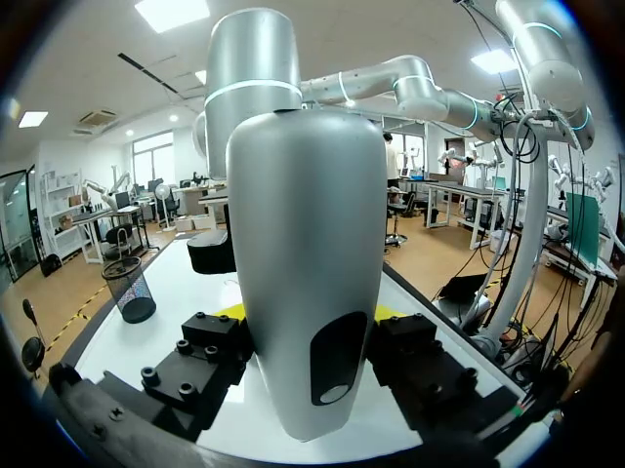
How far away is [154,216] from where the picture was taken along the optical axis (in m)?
4.417

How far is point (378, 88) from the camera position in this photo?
474 millimetres

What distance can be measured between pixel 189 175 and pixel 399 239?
511.5 cm

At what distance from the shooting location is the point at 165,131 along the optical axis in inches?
167.33

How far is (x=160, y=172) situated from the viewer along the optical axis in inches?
178.02

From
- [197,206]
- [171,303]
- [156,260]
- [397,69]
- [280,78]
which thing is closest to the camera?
[280,78]

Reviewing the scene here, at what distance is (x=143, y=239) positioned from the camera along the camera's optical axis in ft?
9.310

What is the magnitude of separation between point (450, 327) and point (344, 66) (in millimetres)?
3554

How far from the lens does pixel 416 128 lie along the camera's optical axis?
14.715 feet

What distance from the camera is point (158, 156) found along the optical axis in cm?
440.1

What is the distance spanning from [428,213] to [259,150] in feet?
11.597

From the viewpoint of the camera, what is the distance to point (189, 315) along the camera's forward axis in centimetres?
28.1

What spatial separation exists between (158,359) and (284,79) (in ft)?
1.203

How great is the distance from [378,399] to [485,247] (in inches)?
121.89

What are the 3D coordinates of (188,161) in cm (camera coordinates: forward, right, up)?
(458.4, -326.3, 176.6)

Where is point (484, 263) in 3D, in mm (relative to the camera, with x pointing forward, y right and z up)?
(1776, 2044, -427)

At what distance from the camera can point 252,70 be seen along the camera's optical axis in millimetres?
144

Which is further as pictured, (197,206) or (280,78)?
(197,206)

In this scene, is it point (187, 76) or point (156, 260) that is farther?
point (187, 76)

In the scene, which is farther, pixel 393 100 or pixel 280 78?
pixel 393 100

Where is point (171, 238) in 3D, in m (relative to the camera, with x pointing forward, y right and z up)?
(3.040, -2.483, -0.189)

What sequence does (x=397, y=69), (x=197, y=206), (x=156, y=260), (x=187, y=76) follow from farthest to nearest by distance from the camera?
(x=197, y=206) > (x=187, y=76) > (x=156, y=260) > (x=397, y=69)

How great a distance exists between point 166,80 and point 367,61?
10.103 feet
